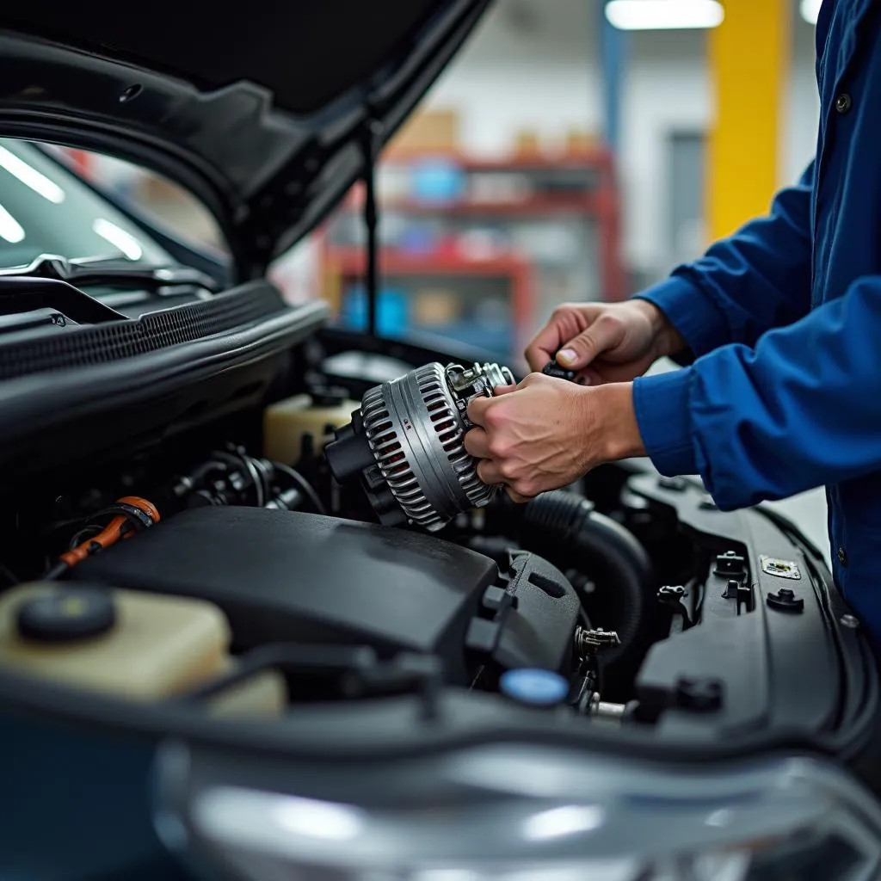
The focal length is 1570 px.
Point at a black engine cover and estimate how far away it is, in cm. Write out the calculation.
Pixel: (351, 585)
Opposite edges: (76, 567), (576, 620)
Span in pixels = sqrt((576 - 76)**2 + (620 - 567)**2) = 503 px
True span ~ 45.2 cm
Distance = focal length * true span / span in pixels = 1570 * 45.2 / 503 = 141.1 cm
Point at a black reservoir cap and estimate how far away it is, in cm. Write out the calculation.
Pixel: (67, 615)
Opposite edges: (16, 623), (115, 608)
Span in pixels = sqrt((115 - 16)**2 + (623 - 608)**2) = 100 px
True span ~ 7.7 cm
Distance = focal length * true span / span in pixels = 1570 * 7.7 / 100 = 120.9 cm
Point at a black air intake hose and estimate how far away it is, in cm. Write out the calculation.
Pixel: (592, 558)
Opposite edges: (536, 499), (647, 622)
Span in pixels = sqrt((647 - 536)**2 + (622 - 499)**2) = 166 px
True span ~ 18.7 cm
Distance = focal length * true span / span in pixels = 1570 * 18.7 / 166 = 176.9 cm
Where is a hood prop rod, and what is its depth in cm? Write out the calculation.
Pixel: (372, 218)
Opposite edges: (370, 119), (372, 335)
Span in pixels = sqrt((372 - 370)**2 + (335 - 119)**2) = 216 px
True span ~ 30.7 cm
Distance = focal length * true span / span in pixels = 1570 * 30.7 / 216 = 223.1 cm
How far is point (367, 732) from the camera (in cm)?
115.5
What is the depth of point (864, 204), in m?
1.468
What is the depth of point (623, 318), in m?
1.821
